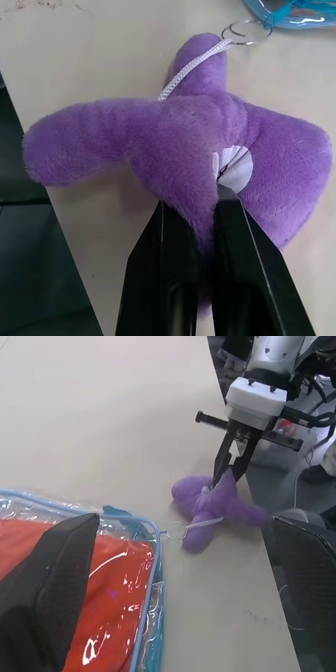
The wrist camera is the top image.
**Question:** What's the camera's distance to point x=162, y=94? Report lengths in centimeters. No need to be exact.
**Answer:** 11 centimeters

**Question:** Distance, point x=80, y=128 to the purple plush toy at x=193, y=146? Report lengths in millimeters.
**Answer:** 33 millimeters

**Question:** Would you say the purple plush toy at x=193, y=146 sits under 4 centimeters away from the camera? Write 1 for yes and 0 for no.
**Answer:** 0

